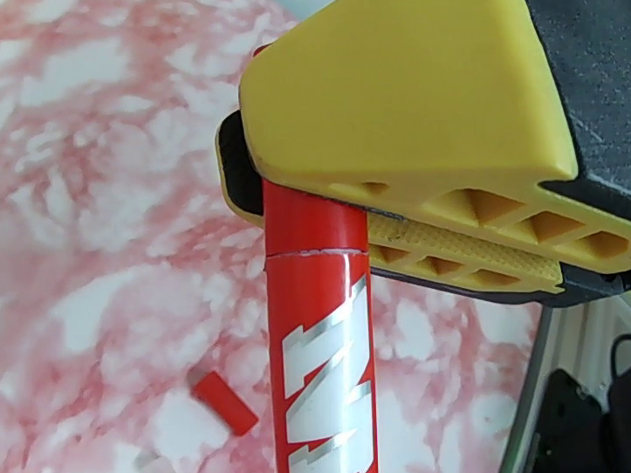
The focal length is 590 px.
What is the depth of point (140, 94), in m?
0.417
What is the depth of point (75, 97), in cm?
38.3
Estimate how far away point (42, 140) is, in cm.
34.9
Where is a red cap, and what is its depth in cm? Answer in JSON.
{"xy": [212, 390], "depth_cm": 31.1}
